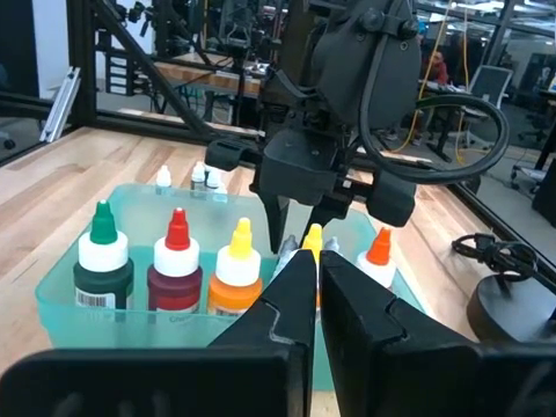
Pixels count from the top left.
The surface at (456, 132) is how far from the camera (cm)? 384.5 cm, roughly.
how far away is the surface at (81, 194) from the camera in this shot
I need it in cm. Approximately 48.5 cm.
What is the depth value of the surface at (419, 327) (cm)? 6.4 cm, roughly.
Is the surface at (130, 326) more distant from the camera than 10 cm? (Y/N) Y
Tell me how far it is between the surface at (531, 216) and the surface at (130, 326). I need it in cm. Best guess: 330.7 cm.
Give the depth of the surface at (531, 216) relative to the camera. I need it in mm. Depth: 2824 mm.
